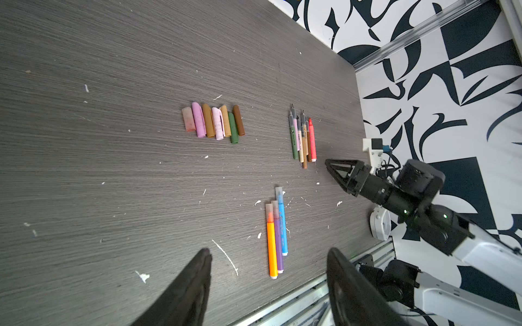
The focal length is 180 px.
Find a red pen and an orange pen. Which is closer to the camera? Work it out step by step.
Red pen: pixel (310, 126), depth ~ 52.6 cm
Orange pen: pixel (270, 231), depth ~ 37.3 cm
Depths: 37.3 < 52.6
Closer to the camera: orange pen
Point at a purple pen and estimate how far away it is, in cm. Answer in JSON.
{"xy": [274, 201], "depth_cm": 39.4}
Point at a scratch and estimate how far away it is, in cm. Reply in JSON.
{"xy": [220, 249], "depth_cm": 31.3}
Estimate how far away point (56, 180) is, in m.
0.212
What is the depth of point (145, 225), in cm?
25.5
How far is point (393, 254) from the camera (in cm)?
72.6
